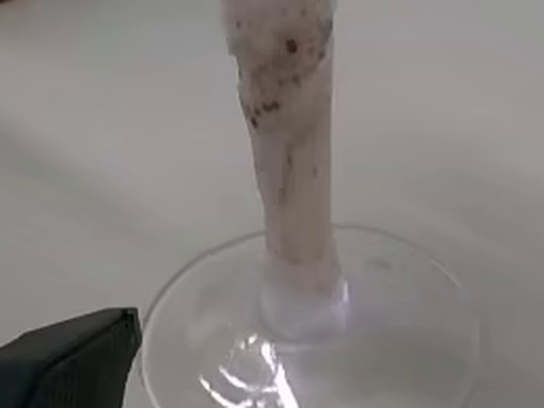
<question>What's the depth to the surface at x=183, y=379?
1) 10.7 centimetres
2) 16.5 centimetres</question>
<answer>2</answer>
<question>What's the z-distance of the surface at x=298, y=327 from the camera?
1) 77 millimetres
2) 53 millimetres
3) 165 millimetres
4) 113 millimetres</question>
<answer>3</answer>
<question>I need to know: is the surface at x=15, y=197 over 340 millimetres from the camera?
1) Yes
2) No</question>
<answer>2</answer>
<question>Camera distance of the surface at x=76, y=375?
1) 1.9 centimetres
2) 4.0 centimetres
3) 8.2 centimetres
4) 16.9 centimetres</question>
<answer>3</answer>
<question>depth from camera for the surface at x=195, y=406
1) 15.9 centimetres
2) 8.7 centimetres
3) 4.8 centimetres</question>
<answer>1</answer>
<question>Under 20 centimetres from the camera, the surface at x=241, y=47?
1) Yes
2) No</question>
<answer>1</answer>
